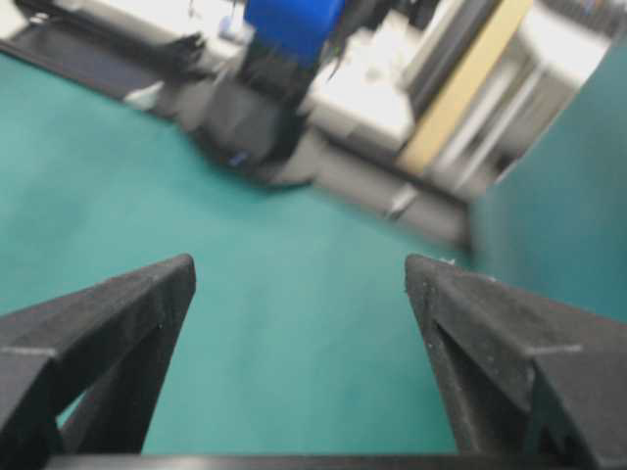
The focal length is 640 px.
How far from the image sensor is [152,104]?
2.434ft

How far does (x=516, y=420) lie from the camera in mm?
109

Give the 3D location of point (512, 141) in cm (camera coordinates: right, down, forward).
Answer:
(73.4, -37.0, 228.8)

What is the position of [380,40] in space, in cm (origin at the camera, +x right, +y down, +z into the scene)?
(15.6, -44.1, 137.7)

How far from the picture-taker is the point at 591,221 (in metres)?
0.667

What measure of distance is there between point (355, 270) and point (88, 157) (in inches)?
11.97

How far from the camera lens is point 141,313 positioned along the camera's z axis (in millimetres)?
120

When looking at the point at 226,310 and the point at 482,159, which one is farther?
the point at 482,159

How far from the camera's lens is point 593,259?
2.088ft

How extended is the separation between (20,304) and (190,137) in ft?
0.997

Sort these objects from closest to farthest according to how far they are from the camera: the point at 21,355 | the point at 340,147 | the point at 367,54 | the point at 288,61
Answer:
the point at 21,355, the point at 288,61, the point at 340,147, the point at 367,54

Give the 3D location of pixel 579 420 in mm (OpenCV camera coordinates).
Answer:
(34, 22, 80)

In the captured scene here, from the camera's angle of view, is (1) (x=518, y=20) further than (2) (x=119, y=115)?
Yes

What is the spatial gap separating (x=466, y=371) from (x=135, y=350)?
2.67 inches

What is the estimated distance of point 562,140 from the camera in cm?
79.2

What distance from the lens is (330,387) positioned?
568 mm

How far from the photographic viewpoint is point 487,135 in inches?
85.12

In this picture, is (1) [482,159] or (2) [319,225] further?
(1) [482,159]

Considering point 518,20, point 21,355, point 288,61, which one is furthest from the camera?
point 518,20

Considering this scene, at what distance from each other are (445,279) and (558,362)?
44mm

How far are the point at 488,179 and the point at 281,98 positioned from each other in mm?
1666

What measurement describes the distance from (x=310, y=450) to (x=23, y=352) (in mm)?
449

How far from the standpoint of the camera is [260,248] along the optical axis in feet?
2.162
